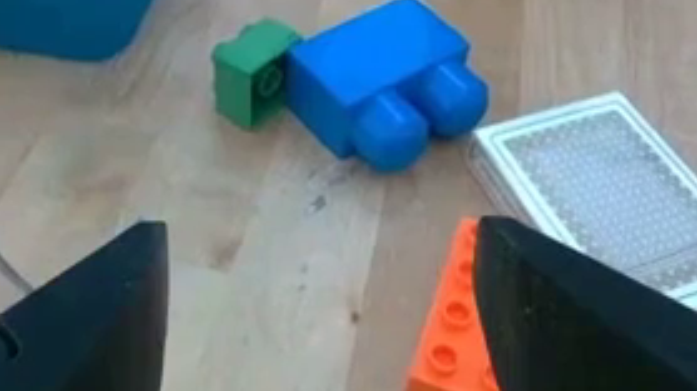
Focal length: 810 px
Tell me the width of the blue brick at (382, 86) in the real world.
70 mm
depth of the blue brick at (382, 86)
305 mm
